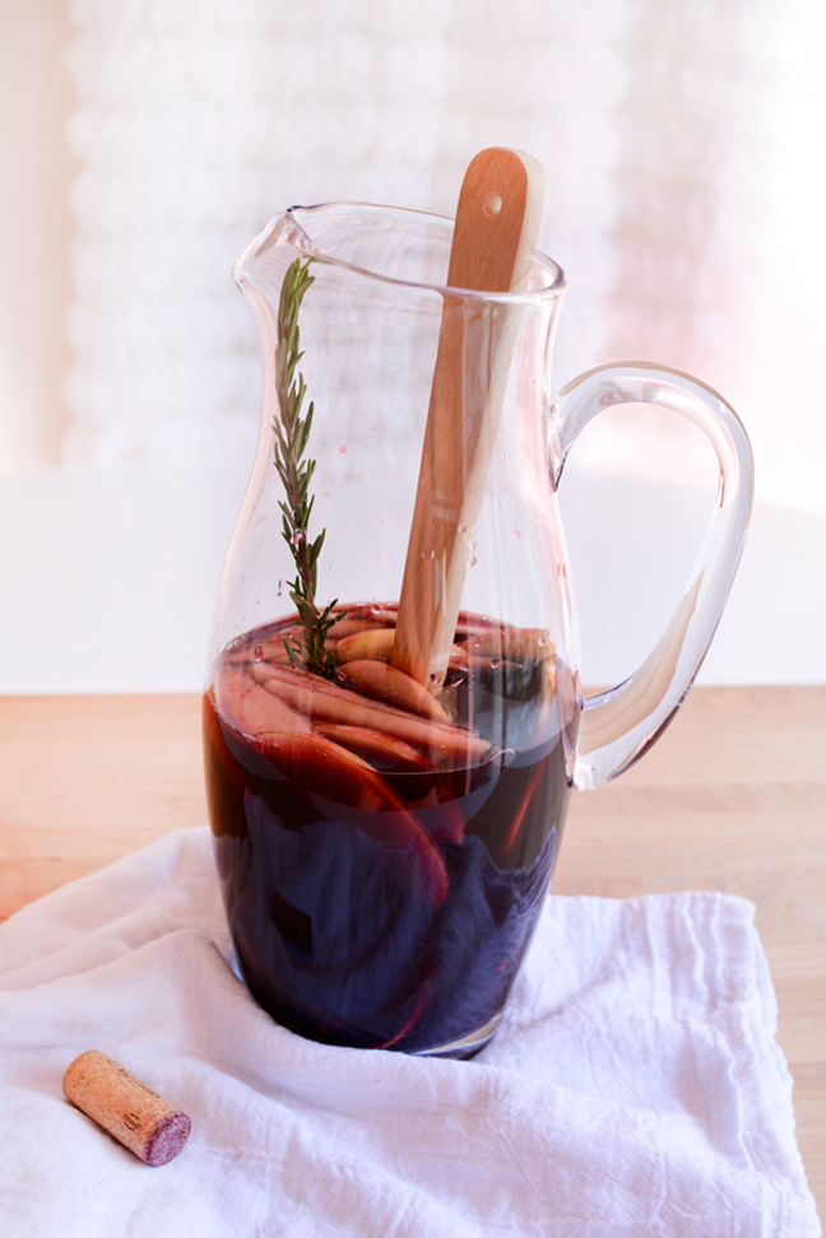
If I drew a straight line from the wine cork near column 126, row 1108 to the glass pitcher near column 344, row 605, how long would it be (centimeters)?
18.8 cm
What's the as-the-crow-flies distance from the wooden spoon near column 464, row 399 to the spot at column 293, row 395 (centimeters)?
5.9 cm
Tell me how far into the scene the glass pitcher sits, measured from the camera. In centimeters, please.
55.1 cm
Now find how far the apple slice near column 358, row 795 is from the rosemary sprig near column 300, row 480. In centimeters, please.
10.8 cm
Give the depth of the wooden spoon relative to the camera. In centimeters, please.
51.7 cm
What's the camera depth reading for the wine cork (centimeters)?
53.7 cm
